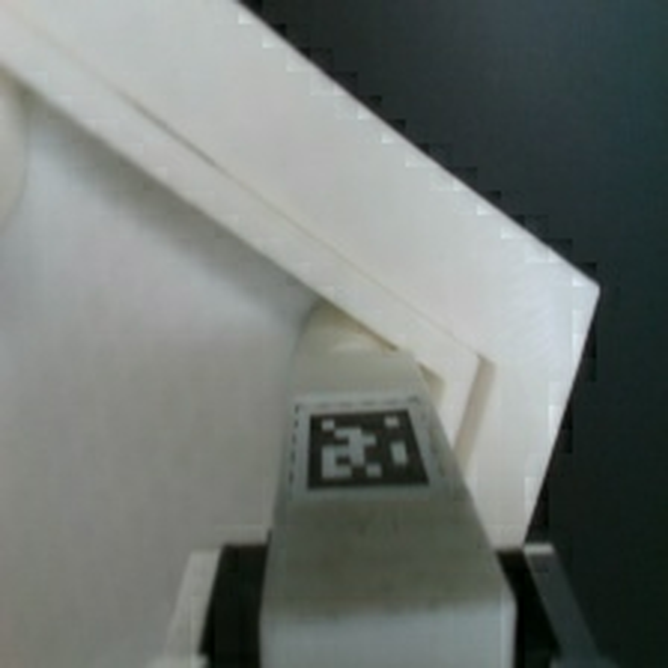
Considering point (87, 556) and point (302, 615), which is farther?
point (87, 556)

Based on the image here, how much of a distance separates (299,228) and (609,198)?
3.89 inches

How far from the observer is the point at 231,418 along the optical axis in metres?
0.15

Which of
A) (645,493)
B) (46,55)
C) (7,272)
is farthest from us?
(645,493)

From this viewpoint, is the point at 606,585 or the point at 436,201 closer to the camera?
the point at 436,201

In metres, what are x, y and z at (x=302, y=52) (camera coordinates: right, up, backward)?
(-0.010, 0.044, -0.134)

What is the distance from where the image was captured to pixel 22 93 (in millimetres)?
131

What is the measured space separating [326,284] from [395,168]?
23 millimetres

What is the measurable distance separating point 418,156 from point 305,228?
0.095ft

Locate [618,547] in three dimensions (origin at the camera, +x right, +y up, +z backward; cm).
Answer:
(9.9, -4.3, -16.7)

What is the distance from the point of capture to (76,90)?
10.8 cm

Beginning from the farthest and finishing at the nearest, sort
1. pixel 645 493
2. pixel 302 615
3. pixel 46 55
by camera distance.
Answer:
pixel 645 493, pixel 46 55, pixel 302 615

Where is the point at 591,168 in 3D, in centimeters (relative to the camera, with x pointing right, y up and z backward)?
(7.7, 2.8, -14.4)

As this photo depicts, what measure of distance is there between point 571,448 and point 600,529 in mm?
22

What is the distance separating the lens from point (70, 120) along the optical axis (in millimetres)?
133

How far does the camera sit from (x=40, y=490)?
0.15 metres

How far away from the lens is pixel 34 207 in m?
0.14

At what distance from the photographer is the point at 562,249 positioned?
0.485 ft

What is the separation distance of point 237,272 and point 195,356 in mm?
20

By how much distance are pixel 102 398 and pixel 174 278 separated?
32 mm

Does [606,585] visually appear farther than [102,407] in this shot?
Yes

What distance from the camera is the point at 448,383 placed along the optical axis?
12.3 cm

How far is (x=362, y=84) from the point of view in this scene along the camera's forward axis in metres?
0.14
